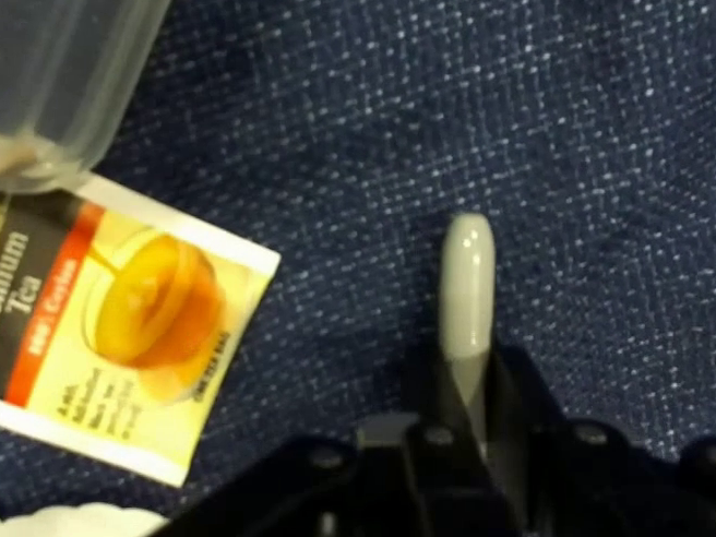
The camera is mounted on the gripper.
measured depth of the spot at [689, 9]: 172 mm.
depth order the spot at [80, 109] vs the spot at [524, 72] - farther: The spot at [524, 72].
camera-to-pen @ [466, 293] distance: 167 mm.
measured depth of the spot at [372, 317]: 175 mm.
depth to the spot at [295, 100]: 161 mm.
the spot at [592, 79] distance to camera: 172 mm.
